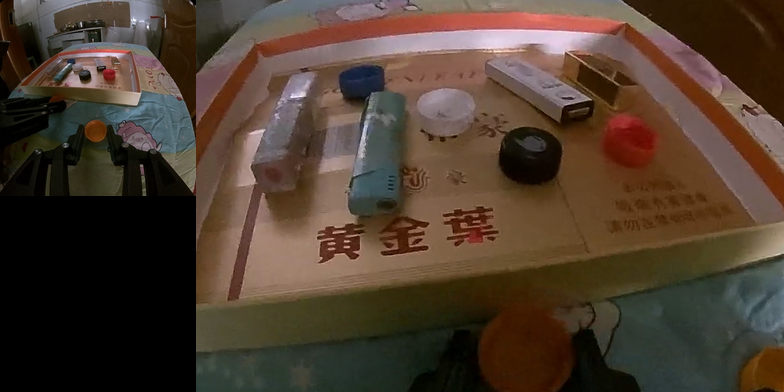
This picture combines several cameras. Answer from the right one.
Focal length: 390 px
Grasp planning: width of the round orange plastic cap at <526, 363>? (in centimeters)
3.1 cm

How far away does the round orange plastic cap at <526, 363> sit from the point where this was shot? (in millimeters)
113 mm

